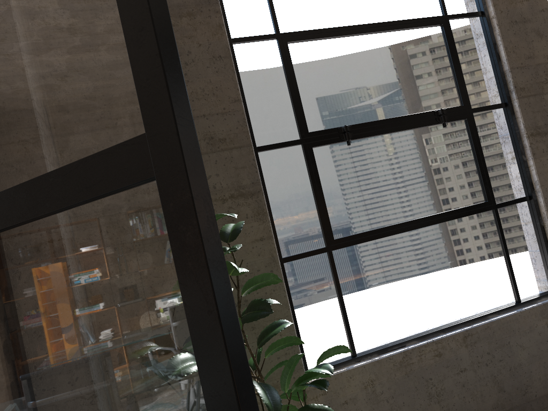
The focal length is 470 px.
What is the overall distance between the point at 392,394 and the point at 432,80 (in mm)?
1888

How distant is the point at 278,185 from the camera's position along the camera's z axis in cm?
263

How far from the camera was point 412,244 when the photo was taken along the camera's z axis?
111 inches

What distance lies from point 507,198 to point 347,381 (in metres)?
1.56

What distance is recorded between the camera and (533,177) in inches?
120

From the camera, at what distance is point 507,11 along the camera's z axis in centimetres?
310

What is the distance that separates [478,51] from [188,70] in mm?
1908

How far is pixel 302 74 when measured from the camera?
2.74 metres

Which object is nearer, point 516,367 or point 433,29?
point 516,367

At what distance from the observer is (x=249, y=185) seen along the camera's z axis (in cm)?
251

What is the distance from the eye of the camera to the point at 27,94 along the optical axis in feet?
2.06

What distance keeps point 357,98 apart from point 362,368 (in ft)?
5.04

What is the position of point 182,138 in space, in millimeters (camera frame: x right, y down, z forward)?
(-97, -71, 501)

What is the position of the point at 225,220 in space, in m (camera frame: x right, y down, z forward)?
(-0.25, 0.08, 2.45)

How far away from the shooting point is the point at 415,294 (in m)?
2.78

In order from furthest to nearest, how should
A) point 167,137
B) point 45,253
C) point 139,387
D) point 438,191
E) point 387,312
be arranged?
point 438,191 → point 387,312 → point 45,253 → point 139,387 → point 167,137

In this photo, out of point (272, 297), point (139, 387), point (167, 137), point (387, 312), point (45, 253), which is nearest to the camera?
point (167, 137)

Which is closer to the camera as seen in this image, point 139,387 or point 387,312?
point 139,387

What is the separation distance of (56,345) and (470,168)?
2.83 m

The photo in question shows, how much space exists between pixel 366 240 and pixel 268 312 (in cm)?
121

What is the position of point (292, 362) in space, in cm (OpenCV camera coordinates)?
(8, 64, 193)

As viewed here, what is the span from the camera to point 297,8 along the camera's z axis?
2778mm

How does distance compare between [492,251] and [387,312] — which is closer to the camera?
[387,312]
